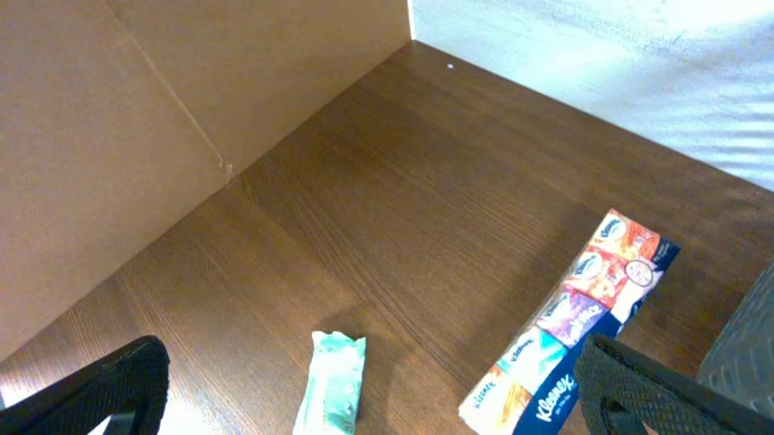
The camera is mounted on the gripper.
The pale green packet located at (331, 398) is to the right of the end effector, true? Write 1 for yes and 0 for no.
0
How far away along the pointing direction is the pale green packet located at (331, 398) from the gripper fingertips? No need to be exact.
19 cm
